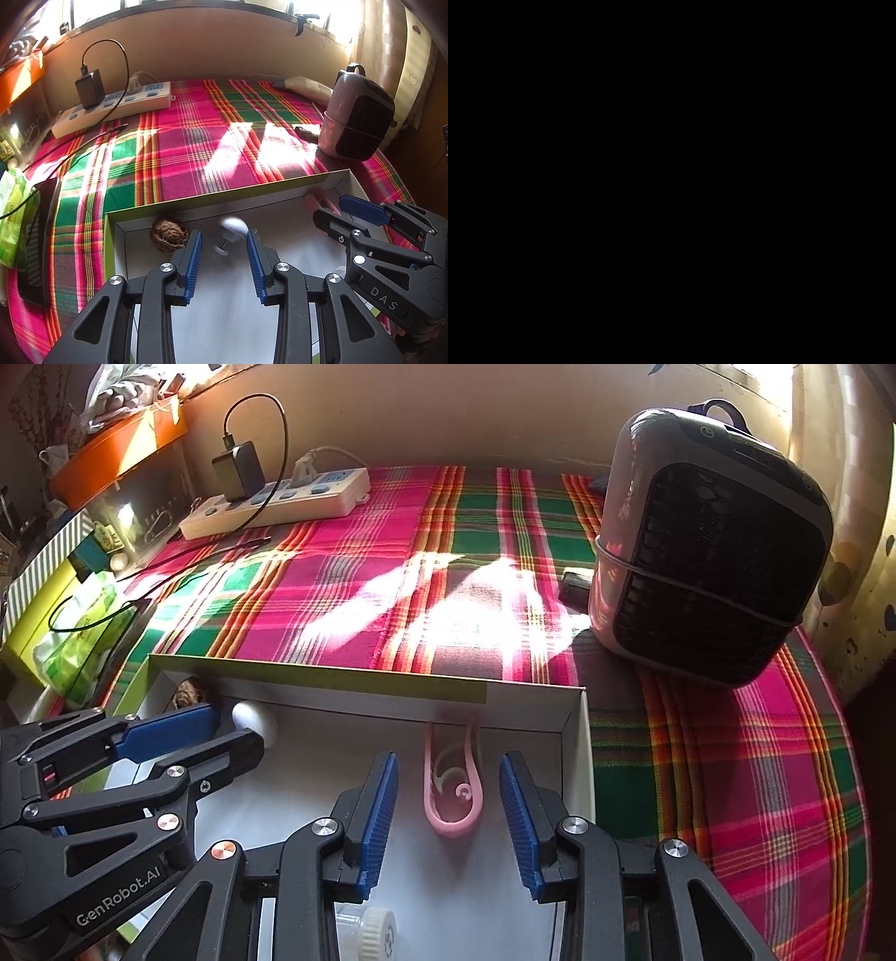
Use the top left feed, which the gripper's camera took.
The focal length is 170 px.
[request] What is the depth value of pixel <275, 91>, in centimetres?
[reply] The camera is 34.8 centimetres from pixel <275, 91>.
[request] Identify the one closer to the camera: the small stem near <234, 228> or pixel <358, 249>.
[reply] That would be pixel <358, 249>.
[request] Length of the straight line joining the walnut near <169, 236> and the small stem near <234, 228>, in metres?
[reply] I'd say 0.045 metres.
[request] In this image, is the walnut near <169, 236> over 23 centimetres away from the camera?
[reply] no
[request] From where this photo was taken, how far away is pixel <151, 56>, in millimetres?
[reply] I'd say 283 millimetres.
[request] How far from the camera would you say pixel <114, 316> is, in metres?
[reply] Estimated at 0.043 metres.
